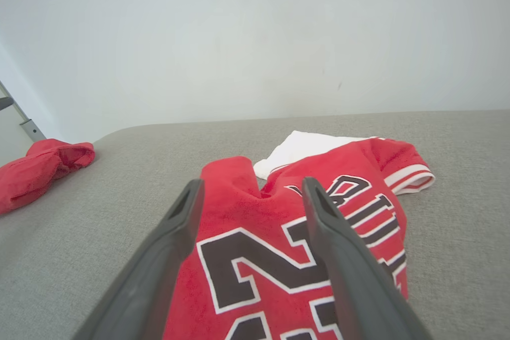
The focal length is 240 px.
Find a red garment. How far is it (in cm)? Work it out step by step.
Location: (20, 181)
Opposite edges: (13, 161), (38, 198)
Size in the image = sqrt((38 - 13)**2 + (198 - 161)**2) = 45 px
Real size ~ 8.1 cm
Depth = focal length * real size / size in the image = 240 * 8.1 / 45 = 43.2 cm
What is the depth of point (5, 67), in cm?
89.0
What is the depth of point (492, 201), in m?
0.210
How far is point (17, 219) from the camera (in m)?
0.388
